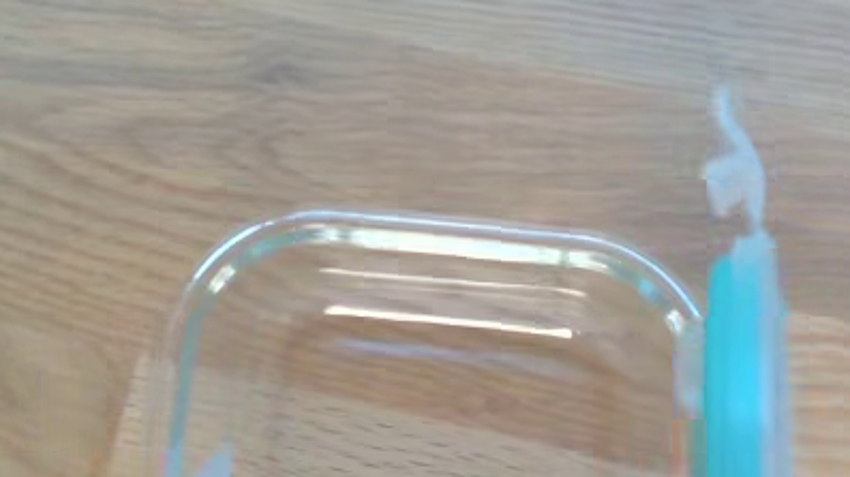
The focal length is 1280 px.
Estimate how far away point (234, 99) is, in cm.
36.0
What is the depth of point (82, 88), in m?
0.36
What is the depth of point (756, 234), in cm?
35.3
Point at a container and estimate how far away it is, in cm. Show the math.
Location: (420, 428)
Edges: (148, 433), (687, 442)
Apparent size = sqrt((687 - 148)**2 + (442 - 433)**2) = 539 px
Physical size ~ 14.2 cm
Depth = focal length * physical size / apparent size = 1280 * 14.2 / 539 = 33.7 cm
